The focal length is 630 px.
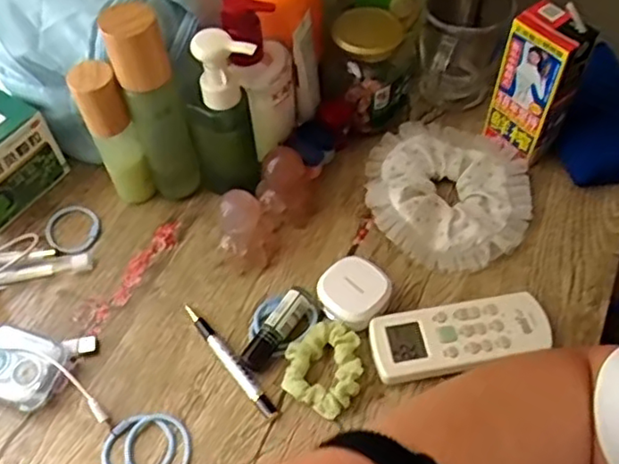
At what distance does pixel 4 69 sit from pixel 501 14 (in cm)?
44.2

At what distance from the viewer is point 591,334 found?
47.6 cm

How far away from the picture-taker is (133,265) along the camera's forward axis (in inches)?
20.67

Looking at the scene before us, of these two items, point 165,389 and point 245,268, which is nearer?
point 165,389

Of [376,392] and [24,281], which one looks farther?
[24,281]

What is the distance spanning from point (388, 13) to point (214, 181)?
0.695 feet

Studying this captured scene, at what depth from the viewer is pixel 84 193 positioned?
57.4 cm

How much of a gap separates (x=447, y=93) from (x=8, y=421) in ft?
1.53

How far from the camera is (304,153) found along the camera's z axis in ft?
1.82

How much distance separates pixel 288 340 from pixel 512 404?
0.623ft

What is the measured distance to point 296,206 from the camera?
534 mm

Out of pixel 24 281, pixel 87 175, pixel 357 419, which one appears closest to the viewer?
pixel 357 419

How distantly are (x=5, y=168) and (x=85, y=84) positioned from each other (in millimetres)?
121

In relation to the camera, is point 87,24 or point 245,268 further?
point 245,268

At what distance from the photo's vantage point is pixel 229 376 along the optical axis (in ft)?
1.51

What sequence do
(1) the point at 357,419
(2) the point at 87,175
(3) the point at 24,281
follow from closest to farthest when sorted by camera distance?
(1) the point at 357,419
(3) the point at 24,281
(2) the point at 87,175

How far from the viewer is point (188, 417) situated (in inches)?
17.67

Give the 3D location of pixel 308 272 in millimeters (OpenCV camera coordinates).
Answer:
(-1, 33, 517)

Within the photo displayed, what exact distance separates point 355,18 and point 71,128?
0.26 metres

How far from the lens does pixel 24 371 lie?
0.45 meters

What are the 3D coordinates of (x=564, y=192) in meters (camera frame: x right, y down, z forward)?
(0.224, -0.035, 0.548)

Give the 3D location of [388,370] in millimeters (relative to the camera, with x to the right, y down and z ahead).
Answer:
(56, 98, 441)

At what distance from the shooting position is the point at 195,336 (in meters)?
0.48
